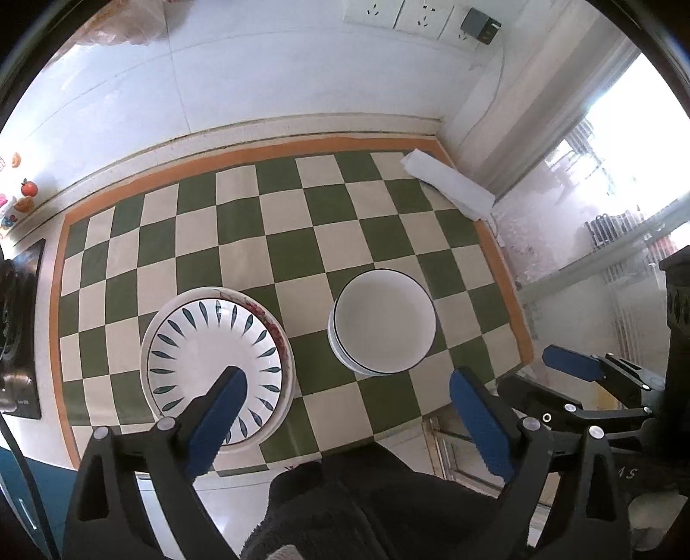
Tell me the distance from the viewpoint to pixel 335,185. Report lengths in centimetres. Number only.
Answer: 43.2
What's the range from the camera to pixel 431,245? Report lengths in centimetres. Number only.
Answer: 43.2
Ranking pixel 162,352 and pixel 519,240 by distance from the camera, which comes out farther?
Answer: pixel 519,240
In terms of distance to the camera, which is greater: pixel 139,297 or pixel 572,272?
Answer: pixel 572,272
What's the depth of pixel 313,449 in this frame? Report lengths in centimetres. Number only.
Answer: 30.3
